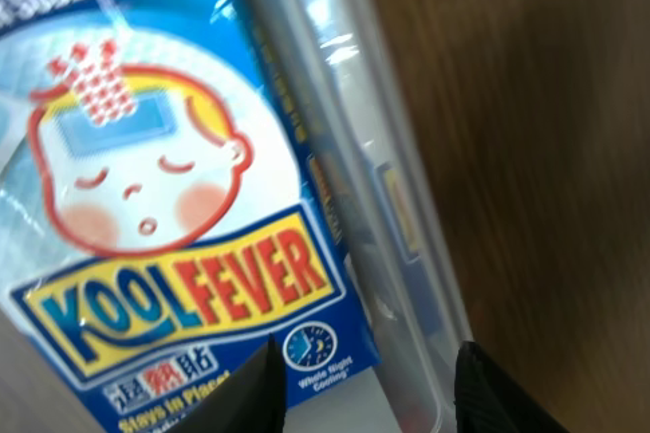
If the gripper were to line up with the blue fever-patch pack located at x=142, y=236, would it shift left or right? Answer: left
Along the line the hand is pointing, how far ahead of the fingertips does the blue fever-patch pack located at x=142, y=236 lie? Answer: 4.9 centimetres
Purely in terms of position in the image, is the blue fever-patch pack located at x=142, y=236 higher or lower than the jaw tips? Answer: higher
